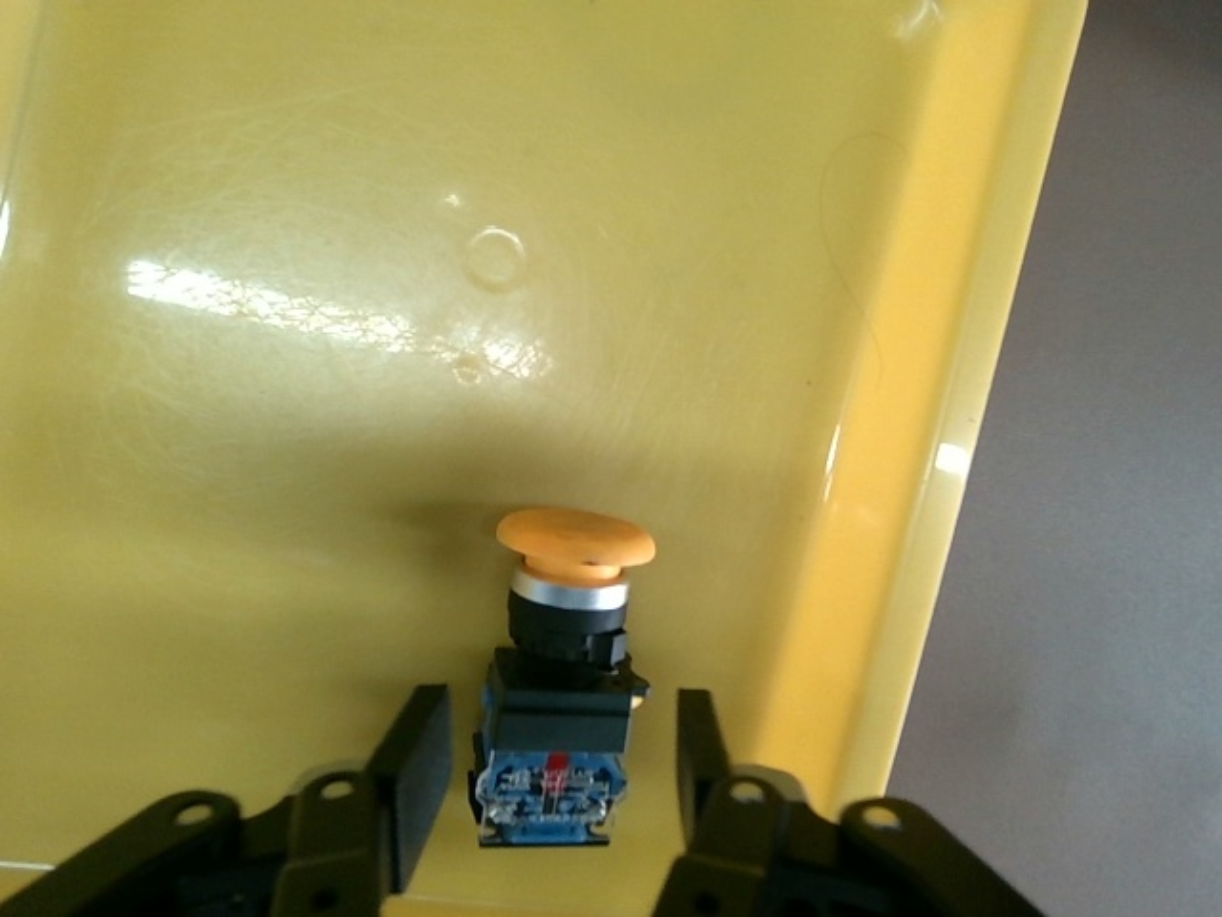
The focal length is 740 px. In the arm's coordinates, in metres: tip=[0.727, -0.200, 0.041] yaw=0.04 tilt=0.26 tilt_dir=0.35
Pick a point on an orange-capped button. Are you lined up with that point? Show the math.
Orange-capped button: pixel (568, 660)
Where the gripper would land: (558, 714)
Offset right in the image ≈ 0.002 m
Offset up in the image ≈ 0.012 m
Image right, in the arm's axes = (cos(yaw), sin(yaw)) = (cos(0.04), sin(0.04)) = (0.999, 0.040)
Image up, in the arm's axes = (-sin(yaw), cos(yaw)) = (-0.040, 0.999)
Move = offset right * image right + offset up * image up = 0.002 * (0.999, 0.040) + 0.012 * (-0.040, 0.999) = (0.002, 0.012) m
Goal = tip + move = (0.727, -0.200) + (0.002, 0.012) = (0.729, -0.188) m
Length of the move = sqrt(0.002^2 + 0.012^2) = 0.012 m
Lined up (within 0.02 m)? 0.012 < 0.02, so yes
